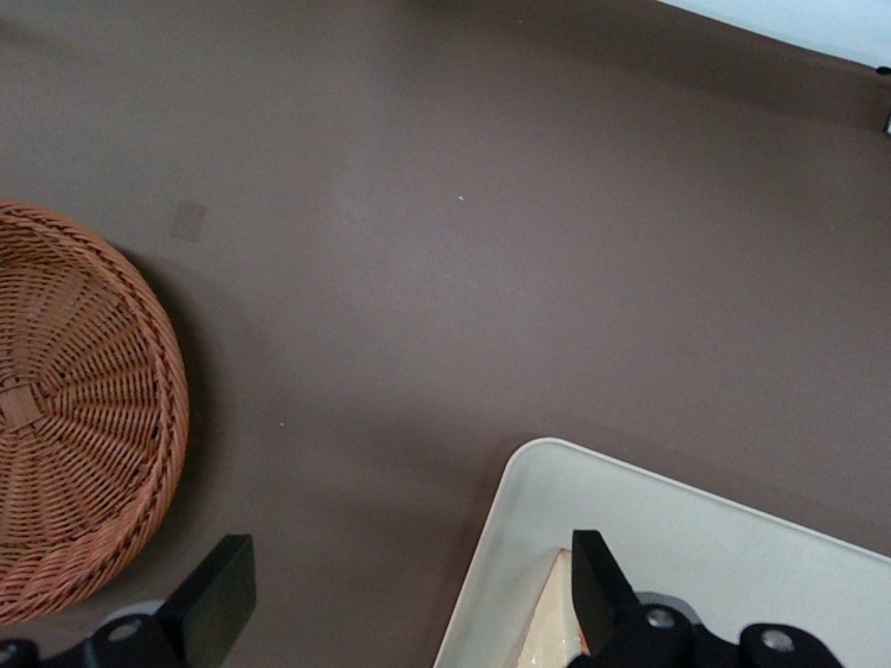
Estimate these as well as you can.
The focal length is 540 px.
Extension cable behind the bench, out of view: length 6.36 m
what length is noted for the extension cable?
The extension cable is noted as 6.36 m long.
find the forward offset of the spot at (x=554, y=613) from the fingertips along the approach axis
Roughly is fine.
About 0.21m.
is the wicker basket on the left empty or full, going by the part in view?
The visible part of the basket is empty.
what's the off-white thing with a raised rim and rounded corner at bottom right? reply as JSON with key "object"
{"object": "tray"}
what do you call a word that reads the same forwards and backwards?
It's called a palindrome.
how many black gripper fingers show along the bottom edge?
Two black gripper fingers are visible.
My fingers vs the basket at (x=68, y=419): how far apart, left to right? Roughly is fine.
0.28m left.
